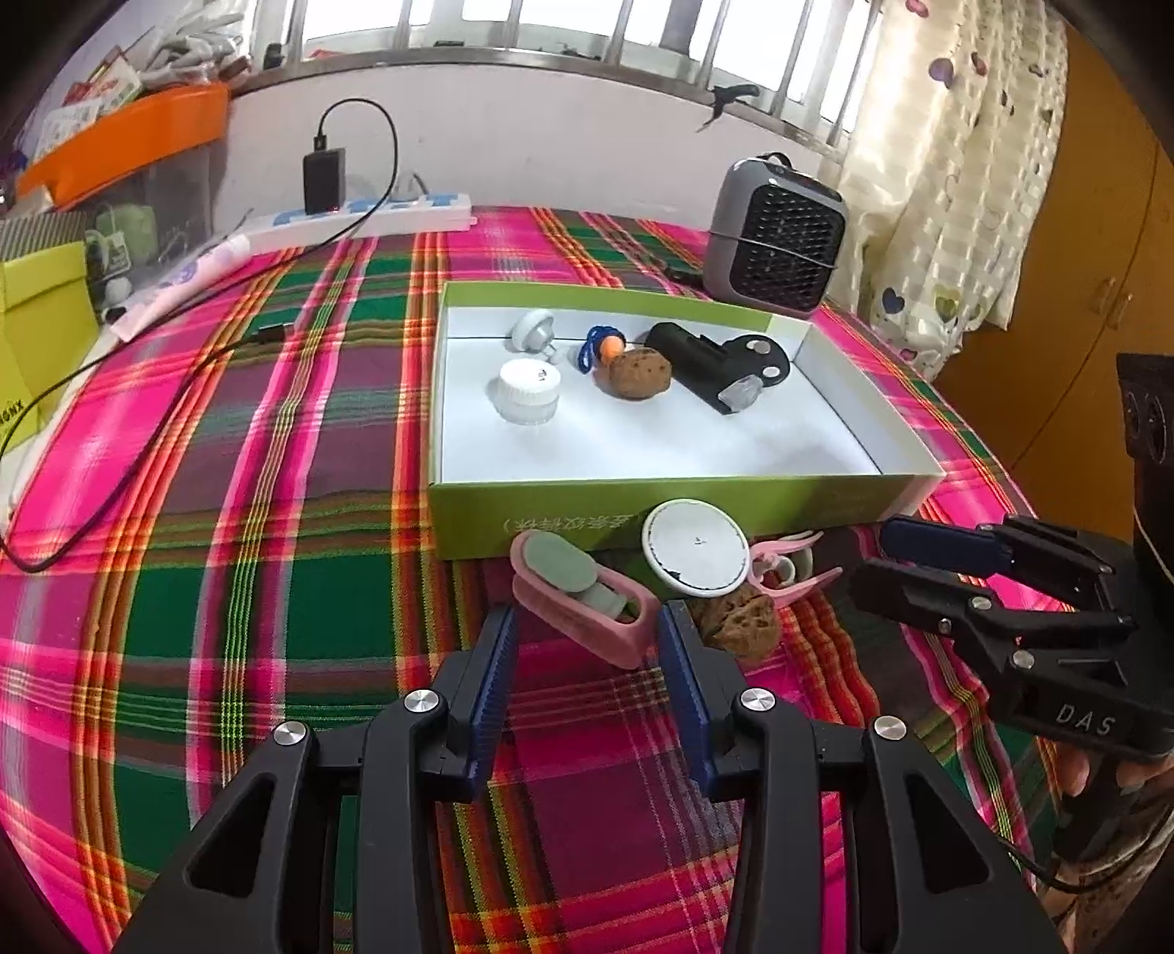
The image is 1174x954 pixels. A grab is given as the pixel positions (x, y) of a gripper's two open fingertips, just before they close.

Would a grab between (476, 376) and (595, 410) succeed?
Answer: Yes

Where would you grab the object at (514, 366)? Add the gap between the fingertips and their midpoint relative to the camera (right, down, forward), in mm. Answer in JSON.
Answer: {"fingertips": [[474, 398], [579, 409]], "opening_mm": 48, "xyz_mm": [-27, -43, 198]}

